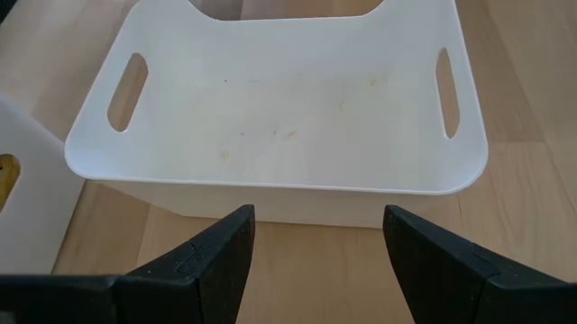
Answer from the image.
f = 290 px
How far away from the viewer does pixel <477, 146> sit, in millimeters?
It's about 125 millimeters away.
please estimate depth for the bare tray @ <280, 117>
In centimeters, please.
Around 23.0 centimeters.
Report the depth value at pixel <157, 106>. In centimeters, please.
Depth: 20.5 centimeters.
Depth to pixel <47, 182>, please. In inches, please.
It's about 7.5 inches away.
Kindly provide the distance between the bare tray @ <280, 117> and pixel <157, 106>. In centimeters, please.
The distance is about 9.0 centimeters.
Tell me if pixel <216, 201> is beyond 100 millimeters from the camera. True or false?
True.
